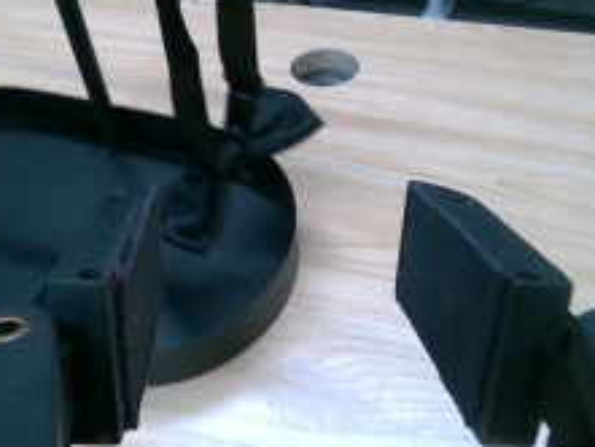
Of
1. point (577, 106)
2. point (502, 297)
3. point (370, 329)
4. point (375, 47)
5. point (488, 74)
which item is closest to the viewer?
point (502, 297)

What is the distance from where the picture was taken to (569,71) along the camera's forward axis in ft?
1.340

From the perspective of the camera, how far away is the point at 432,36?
0.448 m

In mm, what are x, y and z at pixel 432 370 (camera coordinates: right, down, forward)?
(58, 64, 264)

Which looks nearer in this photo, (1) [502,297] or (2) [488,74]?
(1) [502,297]

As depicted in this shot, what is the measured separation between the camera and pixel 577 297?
0.944 feet

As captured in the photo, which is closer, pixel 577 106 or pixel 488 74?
pixel 577 106

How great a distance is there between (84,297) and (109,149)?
0.313 meters

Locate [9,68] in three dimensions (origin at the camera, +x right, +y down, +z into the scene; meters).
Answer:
(-0.236, -0.127, 0.453)

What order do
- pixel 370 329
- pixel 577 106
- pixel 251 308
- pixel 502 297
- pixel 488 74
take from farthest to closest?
1. pixel 488 74
2. pixel 577 106
3. pixel 370 329
4. pixel 251 308
5. pixel 502 297

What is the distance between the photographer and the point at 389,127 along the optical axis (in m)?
0.377

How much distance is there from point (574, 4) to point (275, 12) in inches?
59.03

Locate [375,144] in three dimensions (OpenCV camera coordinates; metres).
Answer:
(0.047, -0.049, 0.367)

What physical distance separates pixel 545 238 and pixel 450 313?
244 mm

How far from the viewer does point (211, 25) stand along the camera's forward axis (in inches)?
18.86

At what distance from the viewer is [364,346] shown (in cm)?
27.3

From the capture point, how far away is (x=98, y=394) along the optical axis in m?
0.073

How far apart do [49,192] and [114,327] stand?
1.005 ft

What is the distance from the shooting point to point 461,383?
0.087 meters

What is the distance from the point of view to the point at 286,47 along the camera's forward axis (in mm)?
451

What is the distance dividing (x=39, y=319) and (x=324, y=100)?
349mm

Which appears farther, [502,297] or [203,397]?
[203,397]

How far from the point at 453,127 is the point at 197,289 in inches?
7.52
